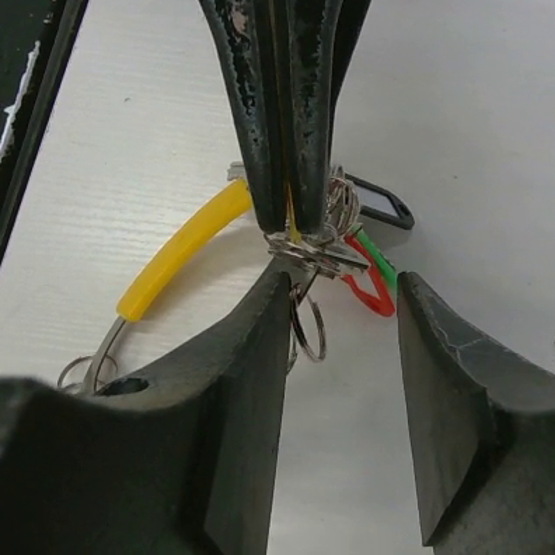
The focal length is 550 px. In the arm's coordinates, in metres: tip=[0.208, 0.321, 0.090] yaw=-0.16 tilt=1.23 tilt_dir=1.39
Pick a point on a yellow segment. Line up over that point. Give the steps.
Yellow segment: at (231, 203)
Going straight down, the gripper lands at: (330, 328)
Gap right in the image ~ -0.041 m
Gap up in the image ~ 0.045 m
Image right, in the arm's axes = (cos(yaw), sin(yaw)) = (cos(-0.16), sin(-0.16)) = (0.987, -0.159)
Image up, in the arm's axes = (-sin(yaw), cos(yaw)) = (0.159, 0.987)
Move = gap right * image right + gap up * image up = -0.041 * (0.987, -0.159) + 0.045 * (0.159, 0.987) = (-0.033, 0.051) m
Goal = tip + move = (0.208, 0.321) + (-0.033, 0.051) = (0.175, 0.372) m
Length of the move = sqrt((-0.033)**2 + 0.051**2) = 0.061 m
Lined up before the move (within 0.02 m)? 0.061 >= 0.02, so no
